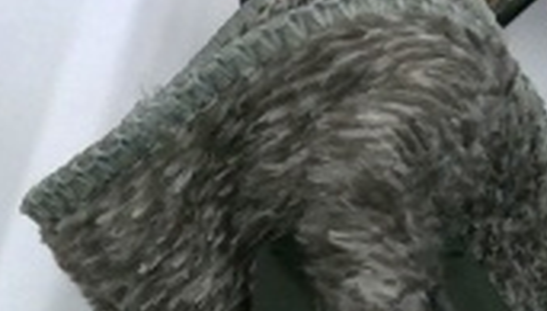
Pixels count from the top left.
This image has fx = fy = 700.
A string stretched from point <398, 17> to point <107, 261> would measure 52 mm.
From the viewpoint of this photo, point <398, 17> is 91 mm away.
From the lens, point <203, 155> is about 95 mm away.
